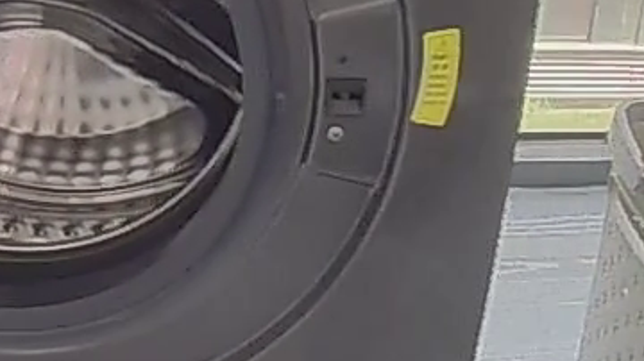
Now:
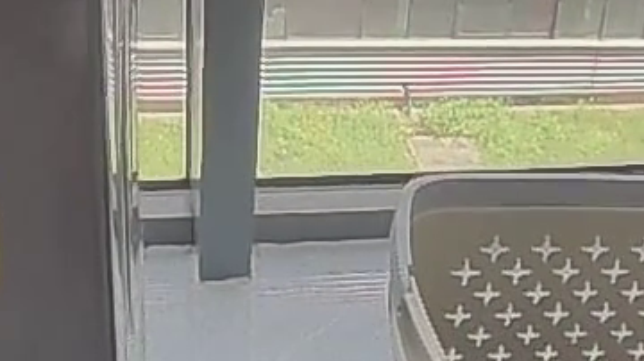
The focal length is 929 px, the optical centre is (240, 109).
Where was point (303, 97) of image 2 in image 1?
hidden
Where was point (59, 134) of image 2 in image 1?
[513, 10]
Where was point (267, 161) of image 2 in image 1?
hidden
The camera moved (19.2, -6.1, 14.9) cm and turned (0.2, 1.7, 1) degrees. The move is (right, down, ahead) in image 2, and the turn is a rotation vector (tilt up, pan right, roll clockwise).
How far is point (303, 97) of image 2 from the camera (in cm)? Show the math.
Match in image 1: hidden, so can't triangulate
Depth by eye ≈ 122.8 cm
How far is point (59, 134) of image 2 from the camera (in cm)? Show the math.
Match in image 1: (513, 10)
Lens distortion: too large to triangulate
Depth by eye ≈ 32.7 cm
